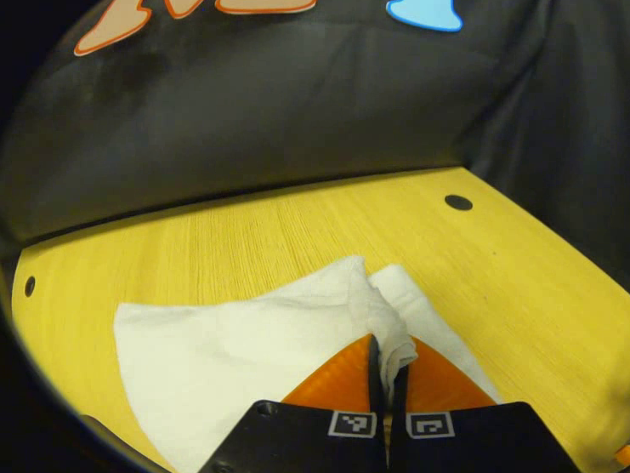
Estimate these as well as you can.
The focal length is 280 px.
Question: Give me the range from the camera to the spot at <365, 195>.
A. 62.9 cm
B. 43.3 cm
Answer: B

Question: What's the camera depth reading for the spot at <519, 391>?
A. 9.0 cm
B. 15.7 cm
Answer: B

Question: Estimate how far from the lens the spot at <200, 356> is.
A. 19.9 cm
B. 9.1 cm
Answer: A

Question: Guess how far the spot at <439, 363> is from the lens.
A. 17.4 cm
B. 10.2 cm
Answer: B

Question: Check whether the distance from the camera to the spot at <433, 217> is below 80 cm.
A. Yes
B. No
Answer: A

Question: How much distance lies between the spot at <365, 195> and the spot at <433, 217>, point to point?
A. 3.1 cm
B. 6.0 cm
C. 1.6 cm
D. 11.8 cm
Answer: D

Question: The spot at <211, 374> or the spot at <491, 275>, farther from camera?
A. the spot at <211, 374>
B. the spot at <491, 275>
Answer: B

